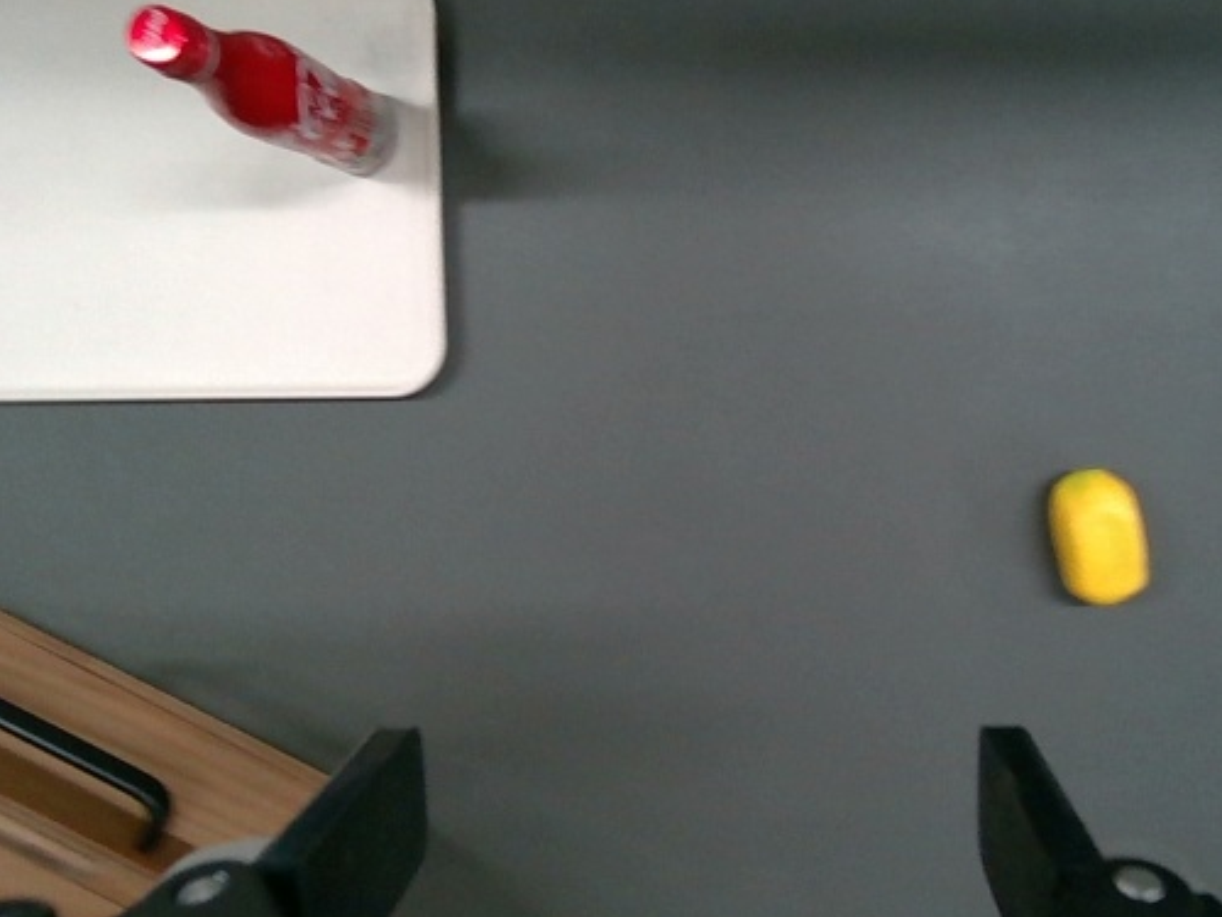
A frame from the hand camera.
Along the image's vertical axis, the bottle is displaced from the tray seen at (155, 255) in this direction: up.
To be horizontally centred in the photo, the bottle would need to move right.
